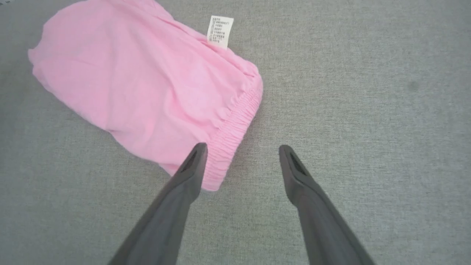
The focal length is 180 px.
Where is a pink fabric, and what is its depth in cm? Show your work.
Position in the image: (164, 88)
Opposite edges: (113, 135), (183, 25)
Apparent size = sqrt((183 - 113)**2 + (135 - 25)**2) = 130 px
True size ~ 13.6 cm
Distance from the camera = focal length * true size / apparent size = 180 * 13.6 / 130 = 18.8 cm
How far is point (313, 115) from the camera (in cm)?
17.3
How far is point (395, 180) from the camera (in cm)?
15.2
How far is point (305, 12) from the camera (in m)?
0.21
